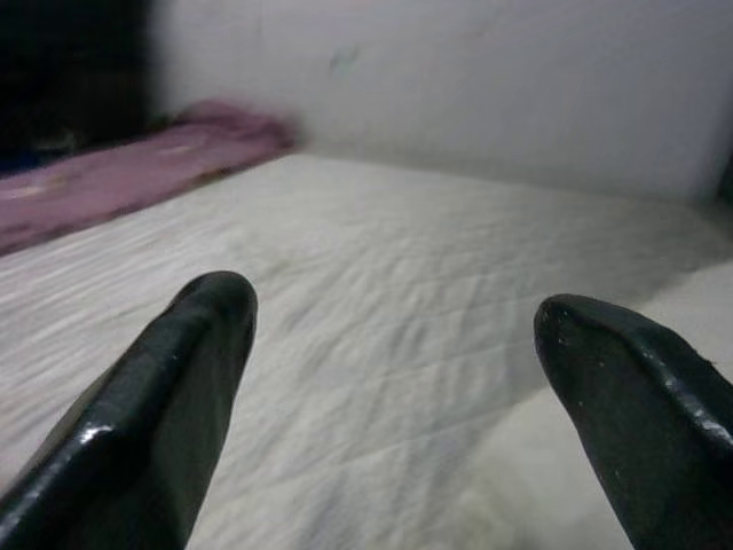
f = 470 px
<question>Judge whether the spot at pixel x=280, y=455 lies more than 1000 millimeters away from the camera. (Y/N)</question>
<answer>N</answer>
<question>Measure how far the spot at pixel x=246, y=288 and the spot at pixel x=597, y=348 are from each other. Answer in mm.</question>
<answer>69 millimeters</answer>
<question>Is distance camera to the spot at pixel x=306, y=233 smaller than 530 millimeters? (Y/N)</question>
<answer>N</answer>
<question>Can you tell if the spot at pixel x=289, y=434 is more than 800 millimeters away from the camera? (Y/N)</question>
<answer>N</answer>
